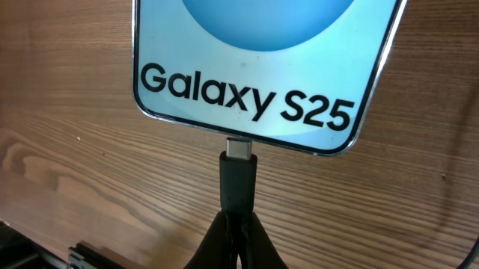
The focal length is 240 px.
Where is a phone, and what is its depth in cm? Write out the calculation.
Location: (257, 69)
Opposite edges: (133, 77), (378, 77)
Size in pixels = 378 - 133 = 245 px
True size: about 7.0 cm
Depth = focal length * true size / size in pixels = 240 * 7.0 / 245 = 6.9 cm
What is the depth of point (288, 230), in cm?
26.6
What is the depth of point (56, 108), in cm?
43.3
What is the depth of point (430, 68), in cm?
19.9
